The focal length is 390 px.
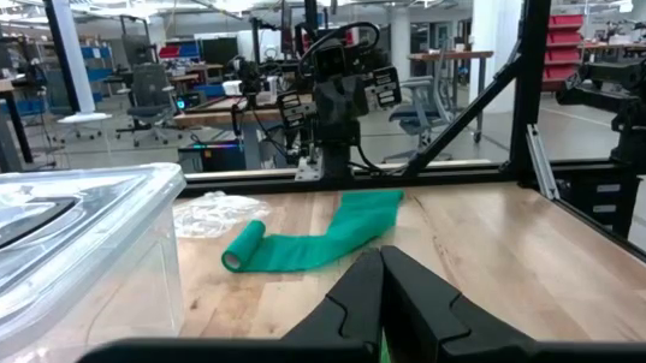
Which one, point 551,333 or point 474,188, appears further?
point 474,188

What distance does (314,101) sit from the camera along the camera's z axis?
1.951 feet

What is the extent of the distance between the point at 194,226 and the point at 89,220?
0.37 meters

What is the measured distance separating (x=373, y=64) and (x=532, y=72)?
317mm

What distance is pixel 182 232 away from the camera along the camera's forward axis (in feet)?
2.06

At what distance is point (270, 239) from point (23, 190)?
0.30 meters

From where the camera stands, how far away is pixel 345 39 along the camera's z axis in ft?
2.05

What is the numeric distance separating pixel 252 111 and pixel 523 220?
194.8 centimetres

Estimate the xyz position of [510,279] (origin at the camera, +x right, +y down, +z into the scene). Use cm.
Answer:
(21.7, 11.3, 43.2)

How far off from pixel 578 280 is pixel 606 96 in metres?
0.53

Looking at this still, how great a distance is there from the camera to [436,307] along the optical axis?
0.220ft

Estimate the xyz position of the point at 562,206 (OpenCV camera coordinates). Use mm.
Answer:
(395, 40, 615)

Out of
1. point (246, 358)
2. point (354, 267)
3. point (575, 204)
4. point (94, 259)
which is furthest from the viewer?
point (575, 204)

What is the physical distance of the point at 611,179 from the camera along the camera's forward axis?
2.408ft

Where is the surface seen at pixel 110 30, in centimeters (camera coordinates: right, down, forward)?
(-249.5, -177.2, 475.8)

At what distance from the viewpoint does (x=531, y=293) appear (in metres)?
0.41

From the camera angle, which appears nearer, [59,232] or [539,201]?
[59,232]

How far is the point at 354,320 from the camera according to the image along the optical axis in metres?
0.06

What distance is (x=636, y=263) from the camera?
0.44m

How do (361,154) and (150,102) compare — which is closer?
(361,154)

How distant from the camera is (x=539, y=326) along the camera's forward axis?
14.00 inches

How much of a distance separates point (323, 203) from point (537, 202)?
37.2 cm

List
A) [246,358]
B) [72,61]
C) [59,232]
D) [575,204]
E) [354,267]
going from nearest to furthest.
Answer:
[246,358]
[354,267]
[59,232]
[575,204]
[72,61]
